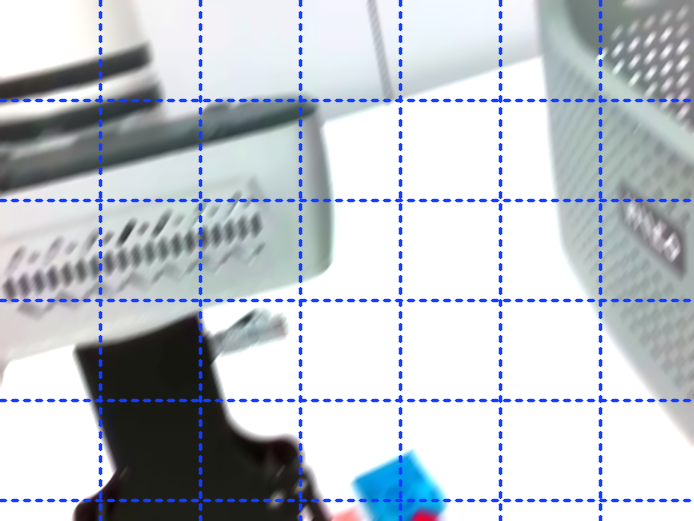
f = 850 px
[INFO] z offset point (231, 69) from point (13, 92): 556 millimetres
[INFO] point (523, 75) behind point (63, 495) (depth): 316 millimetres
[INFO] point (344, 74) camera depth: 800 millimetres
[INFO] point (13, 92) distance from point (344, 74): 597 millimetres
